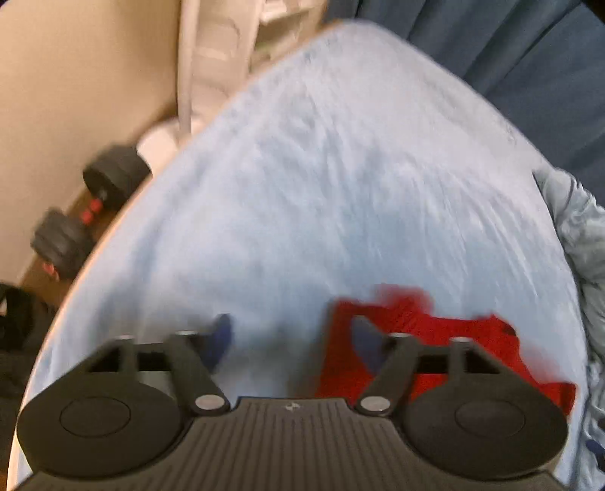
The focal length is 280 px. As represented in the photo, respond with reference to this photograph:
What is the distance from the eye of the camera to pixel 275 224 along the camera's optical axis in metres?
0.291

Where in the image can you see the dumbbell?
(91, 211)

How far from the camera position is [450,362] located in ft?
0.247

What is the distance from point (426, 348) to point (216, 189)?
10.30 inches

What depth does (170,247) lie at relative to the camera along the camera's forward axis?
249 millimetres

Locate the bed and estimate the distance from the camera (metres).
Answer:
[340, 170], 0.357 metres

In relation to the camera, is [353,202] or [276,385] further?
[353,202]

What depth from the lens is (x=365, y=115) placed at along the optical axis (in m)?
0.445

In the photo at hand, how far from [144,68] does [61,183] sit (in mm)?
401

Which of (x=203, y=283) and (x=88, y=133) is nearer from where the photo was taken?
(x=203, y=283)

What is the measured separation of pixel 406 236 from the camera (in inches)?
13.61

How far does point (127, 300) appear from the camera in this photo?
0.216 metres

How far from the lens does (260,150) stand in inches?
12.98

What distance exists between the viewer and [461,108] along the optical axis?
2.186 ft

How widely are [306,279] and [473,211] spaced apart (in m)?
0.366

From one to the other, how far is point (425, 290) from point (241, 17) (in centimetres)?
77.7

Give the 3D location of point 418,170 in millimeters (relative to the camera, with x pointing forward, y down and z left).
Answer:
(423, -137, -207)

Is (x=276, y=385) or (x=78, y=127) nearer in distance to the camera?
(x=276, y=385)

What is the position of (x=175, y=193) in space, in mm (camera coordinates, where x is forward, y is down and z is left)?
(276, -63, 127)
